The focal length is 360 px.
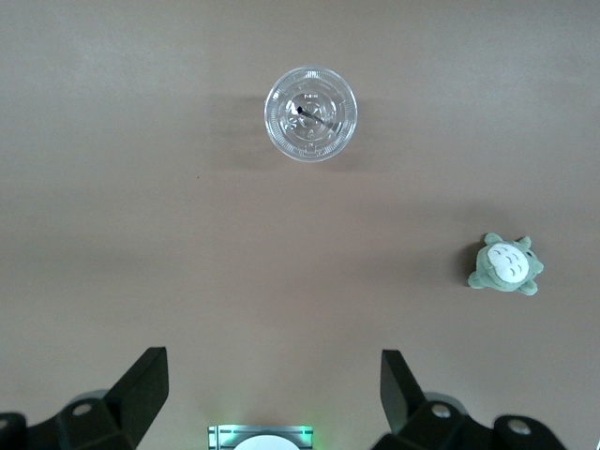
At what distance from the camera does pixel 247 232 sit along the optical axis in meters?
0.569

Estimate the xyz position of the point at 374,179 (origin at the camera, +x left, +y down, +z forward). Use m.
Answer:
(-0.110, -0.071, 0.552)

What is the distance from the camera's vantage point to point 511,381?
0.671 m

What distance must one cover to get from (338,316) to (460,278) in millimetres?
214

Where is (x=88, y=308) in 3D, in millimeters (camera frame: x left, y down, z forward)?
(355, 137, 597)

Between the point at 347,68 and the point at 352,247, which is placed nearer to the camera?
the point at 347,68

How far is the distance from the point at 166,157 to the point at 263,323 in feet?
1.018

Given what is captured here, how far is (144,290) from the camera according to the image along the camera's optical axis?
1.938ft

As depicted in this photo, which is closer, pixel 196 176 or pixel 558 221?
pixel 196 176

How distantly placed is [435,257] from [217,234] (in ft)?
1.163

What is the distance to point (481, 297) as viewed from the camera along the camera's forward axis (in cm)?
61.8

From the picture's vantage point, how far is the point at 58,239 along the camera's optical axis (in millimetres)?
561

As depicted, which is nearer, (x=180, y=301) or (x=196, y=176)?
(x=196, y=176)

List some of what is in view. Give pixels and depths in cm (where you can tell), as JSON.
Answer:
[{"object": "grey-green plush", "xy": [506, 265], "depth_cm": 53.4}, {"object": "clear cup", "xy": [311, 112]}]

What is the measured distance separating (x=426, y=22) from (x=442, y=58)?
5.3 cm

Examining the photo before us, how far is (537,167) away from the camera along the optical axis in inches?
21.92

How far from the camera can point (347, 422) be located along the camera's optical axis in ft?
2.250

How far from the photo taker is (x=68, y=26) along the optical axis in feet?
1.566
